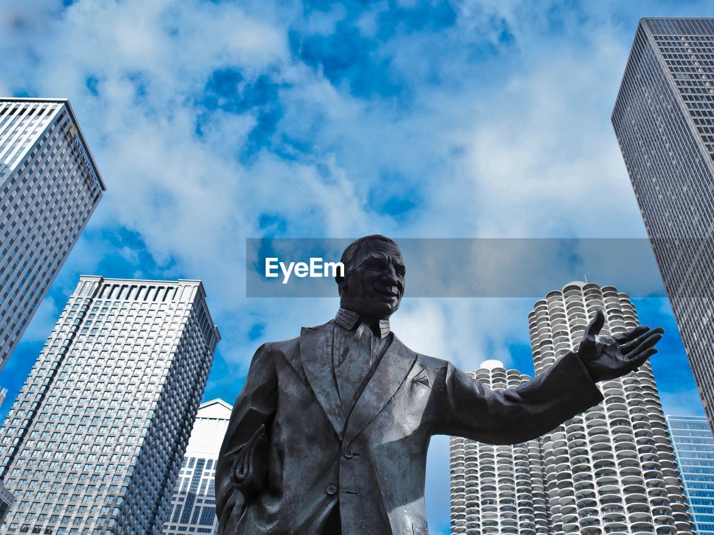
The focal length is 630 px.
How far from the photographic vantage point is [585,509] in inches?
2604

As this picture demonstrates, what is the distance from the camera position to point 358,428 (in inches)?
149

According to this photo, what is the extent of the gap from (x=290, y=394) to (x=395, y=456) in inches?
31.1

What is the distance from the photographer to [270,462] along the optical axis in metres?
3.78

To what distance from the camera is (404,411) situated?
158 inches

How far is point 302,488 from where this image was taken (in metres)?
3.61

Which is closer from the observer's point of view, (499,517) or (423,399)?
(423,399)

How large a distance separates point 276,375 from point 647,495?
70.6 metres

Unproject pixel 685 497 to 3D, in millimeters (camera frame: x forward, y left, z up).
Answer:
(65911, -34507, -24161)

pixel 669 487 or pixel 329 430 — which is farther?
pixel 669 487

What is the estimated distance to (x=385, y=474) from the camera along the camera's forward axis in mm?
3646

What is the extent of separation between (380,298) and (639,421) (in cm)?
7447

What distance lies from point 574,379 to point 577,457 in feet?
239

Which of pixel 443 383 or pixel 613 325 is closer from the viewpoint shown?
pixel 443 383

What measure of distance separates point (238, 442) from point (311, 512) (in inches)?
30.7

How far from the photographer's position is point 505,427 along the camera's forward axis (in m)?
4.25

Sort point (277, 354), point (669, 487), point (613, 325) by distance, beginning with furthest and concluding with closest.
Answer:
point (613, 325) > point (669, 487) > point (277, 354)

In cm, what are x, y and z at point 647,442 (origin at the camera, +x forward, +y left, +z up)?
(6821, -3158, -1904)

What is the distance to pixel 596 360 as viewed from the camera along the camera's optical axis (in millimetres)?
4097

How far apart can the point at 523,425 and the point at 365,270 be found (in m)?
1.52

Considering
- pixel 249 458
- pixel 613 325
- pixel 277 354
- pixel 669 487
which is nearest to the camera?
pixel 249 458

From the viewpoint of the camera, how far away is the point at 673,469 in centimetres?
6667

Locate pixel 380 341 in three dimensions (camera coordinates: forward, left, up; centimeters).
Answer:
(445, -17, -52)
